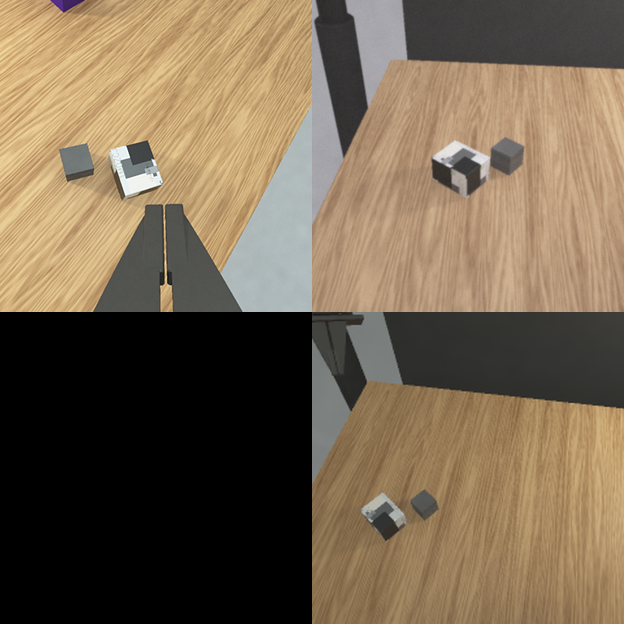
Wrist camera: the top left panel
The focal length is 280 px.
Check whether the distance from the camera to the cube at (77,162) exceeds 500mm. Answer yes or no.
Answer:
no
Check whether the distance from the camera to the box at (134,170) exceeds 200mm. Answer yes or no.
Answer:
yes
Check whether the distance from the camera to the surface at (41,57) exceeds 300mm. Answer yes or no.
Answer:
yes
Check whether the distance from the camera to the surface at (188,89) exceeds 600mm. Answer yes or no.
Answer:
no
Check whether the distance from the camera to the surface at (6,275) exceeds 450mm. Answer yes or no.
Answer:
no
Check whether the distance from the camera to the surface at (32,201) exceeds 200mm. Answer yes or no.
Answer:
yes
